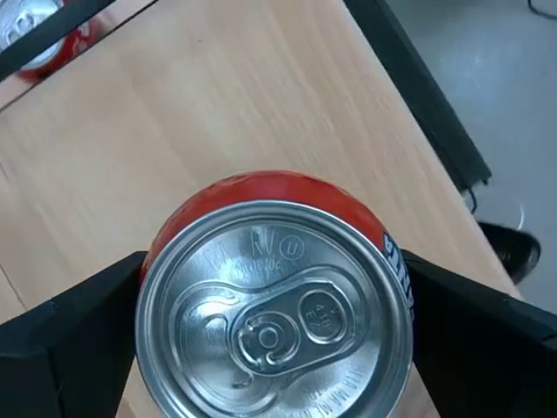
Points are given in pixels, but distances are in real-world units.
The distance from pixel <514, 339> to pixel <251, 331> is 0.05 m.
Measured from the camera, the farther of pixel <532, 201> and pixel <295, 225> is pixel <532, 201>.
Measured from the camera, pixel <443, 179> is 0.19 m away.
